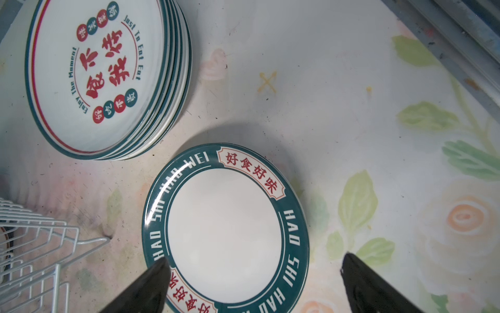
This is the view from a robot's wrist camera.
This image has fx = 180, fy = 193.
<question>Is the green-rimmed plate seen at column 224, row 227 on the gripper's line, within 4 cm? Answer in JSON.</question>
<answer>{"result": false}</answer>
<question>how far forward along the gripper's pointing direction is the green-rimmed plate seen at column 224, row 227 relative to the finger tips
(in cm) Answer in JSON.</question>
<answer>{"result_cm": 8.3}</answer>
